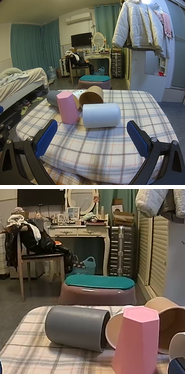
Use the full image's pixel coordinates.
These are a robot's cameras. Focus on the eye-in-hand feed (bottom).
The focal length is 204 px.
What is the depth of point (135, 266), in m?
2.502
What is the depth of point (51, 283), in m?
2.511
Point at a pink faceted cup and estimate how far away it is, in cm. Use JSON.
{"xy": [136, 344], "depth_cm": 25.2}
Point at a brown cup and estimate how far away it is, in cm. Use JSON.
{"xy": [172, 321], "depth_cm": 37.2}
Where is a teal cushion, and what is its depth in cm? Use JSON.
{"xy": [100, 282], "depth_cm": 90.4}
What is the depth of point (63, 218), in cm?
253.6
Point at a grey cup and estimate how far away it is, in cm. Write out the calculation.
Position in the image: (77, 327)
Opposite edges: (73, 347), (80, 306)
Span in the image = sqrt((80 - 73)**2 + (347 - 306)**2) = 42 px
Real span ~ 7.0 cm
Depth = focal length * real span / span in the image = 204 * 7.0 / 42 = 34.0 cm
